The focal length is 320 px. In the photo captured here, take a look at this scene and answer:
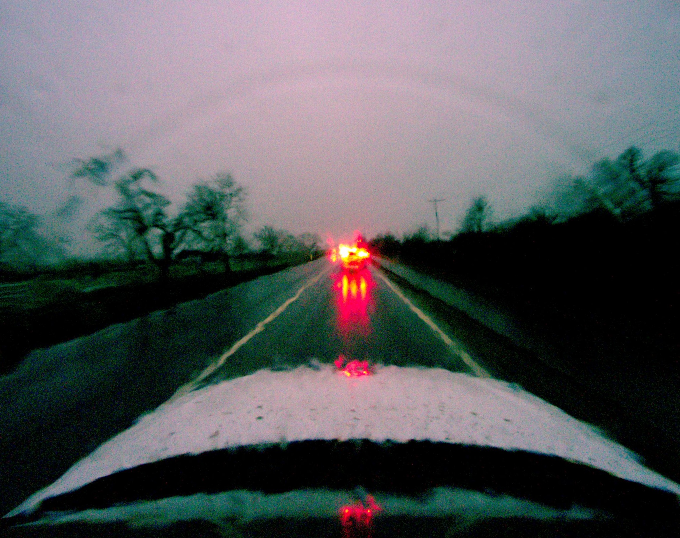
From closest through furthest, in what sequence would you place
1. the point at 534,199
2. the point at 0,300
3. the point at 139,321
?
the point at 139,321
the point at 534,199
the point at 0,300

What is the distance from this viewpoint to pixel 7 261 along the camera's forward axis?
132ft

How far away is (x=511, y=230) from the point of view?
500 inches

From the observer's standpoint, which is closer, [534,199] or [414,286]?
[534,199]

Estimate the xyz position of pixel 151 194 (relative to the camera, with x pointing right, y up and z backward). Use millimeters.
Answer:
(-13717, 5342, -23115)

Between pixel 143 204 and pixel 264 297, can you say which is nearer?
pixel 264 297

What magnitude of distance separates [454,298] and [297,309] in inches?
211

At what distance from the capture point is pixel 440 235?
82.6 ft

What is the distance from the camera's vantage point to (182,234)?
25.7 metres

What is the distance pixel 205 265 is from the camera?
20324 mm

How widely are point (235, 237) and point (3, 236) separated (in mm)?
27393

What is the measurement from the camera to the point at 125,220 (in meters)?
24.0

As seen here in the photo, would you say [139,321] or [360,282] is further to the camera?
[360,282]

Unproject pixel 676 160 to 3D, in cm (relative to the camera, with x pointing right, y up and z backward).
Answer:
(5175, 1635, -4649)

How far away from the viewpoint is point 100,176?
22.8 metres

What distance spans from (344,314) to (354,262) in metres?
14.6

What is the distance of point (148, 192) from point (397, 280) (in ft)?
64.7

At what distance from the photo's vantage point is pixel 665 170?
47.1 m

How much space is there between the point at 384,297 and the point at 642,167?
6437cm

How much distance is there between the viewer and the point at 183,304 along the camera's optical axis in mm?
10060

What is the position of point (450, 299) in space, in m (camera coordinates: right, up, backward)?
(3.51, -0.95, -10.13)

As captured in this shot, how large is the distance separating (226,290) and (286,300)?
17.0 ft

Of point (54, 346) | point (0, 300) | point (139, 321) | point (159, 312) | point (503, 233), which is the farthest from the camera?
point (0, 300)
